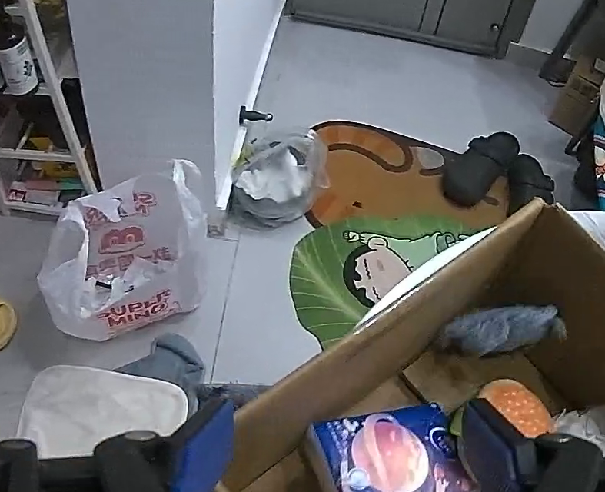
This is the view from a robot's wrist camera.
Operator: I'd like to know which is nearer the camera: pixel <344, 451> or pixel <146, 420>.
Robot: Pixel <344, 451>
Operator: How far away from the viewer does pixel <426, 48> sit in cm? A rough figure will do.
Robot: Around 177 cm
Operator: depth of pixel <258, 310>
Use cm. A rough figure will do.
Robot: Around 112 cm
